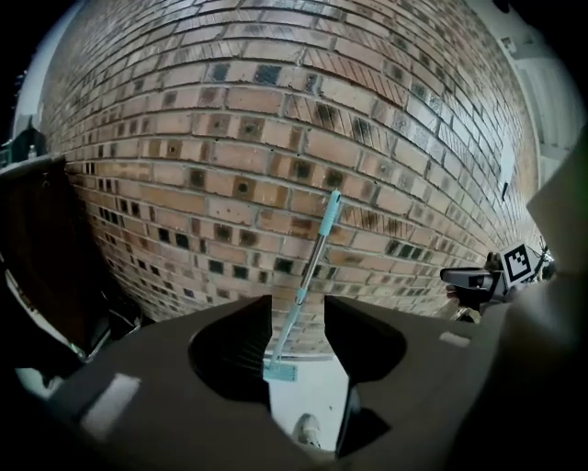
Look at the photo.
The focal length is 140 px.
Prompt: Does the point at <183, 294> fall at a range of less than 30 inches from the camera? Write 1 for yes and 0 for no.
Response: 1

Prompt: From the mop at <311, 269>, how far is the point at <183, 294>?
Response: 20.5 inches

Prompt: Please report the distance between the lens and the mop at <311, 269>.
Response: 13.7 inches

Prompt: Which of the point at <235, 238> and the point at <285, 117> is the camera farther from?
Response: The point at <235, 238>

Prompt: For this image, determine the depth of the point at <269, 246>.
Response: 13.5 inches

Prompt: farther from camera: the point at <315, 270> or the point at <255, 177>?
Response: The point at <315, 270>

